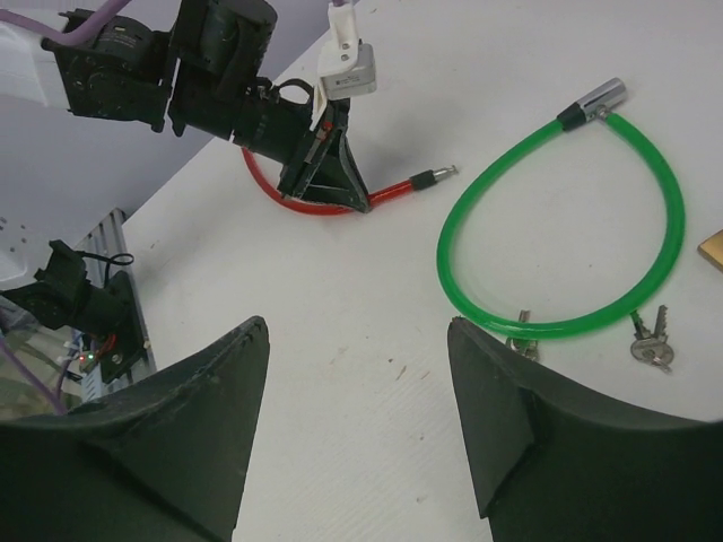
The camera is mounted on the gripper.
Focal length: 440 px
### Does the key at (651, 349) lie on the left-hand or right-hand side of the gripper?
Right

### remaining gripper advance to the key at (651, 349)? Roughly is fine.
Approximately 0.06 m

